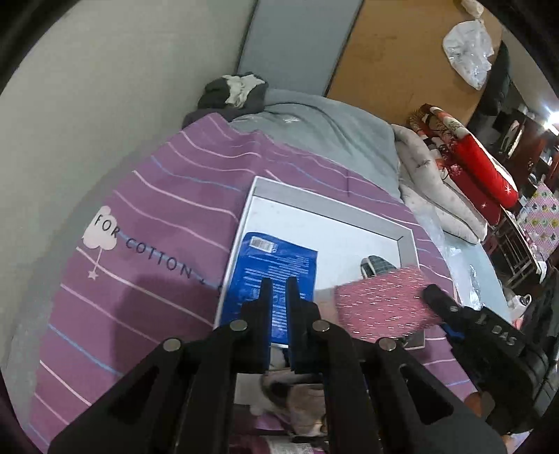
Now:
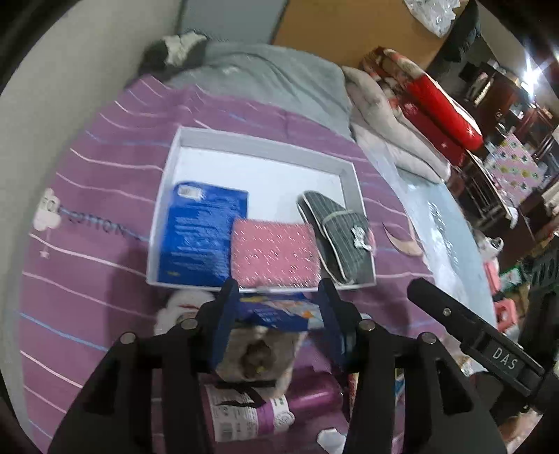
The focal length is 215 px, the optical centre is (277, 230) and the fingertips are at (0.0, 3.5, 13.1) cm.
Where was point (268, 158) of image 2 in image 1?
[333, 217]
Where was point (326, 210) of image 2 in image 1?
[387, 275]
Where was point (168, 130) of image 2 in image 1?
[239, 176]
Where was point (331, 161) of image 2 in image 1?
[392, 226]
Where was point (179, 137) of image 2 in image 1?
[253, 187]
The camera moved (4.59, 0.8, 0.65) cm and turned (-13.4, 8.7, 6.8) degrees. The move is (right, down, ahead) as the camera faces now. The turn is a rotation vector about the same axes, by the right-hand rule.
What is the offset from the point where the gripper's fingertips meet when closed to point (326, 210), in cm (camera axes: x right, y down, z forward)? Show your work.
Match in image 1: (387, 275)
Lens distortion: too large to triangulate
Estimated depth ≈ 26.4 cm
Right of the camera ≈ 6.2 cm
Down from the camera ≈ -2.5 cm
Offset = (right, down, depth) − fingertips = (6.2, -2.5, 26.4) − (0.0, 3.5, 13.1) = (6.2, -6.0, 13.3) cm
Between the fingers? no
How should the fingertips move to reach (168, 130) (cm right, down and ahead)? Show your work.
Match in image 1: (239, 176)
Lens distortion: too large to triangulate
Estimated depth ≈ 25.3 cm
Right of the camera ≈ -15.3 cm
Down from the camera ≈ -14.1 cm
Offset = (right, down, depth) − fingertips = (-15.3, -14.1, 25.3) − (0.0, 3.5, 13.1) = (-15.3, -17.6, 12.2) cm
Between the fingers? no
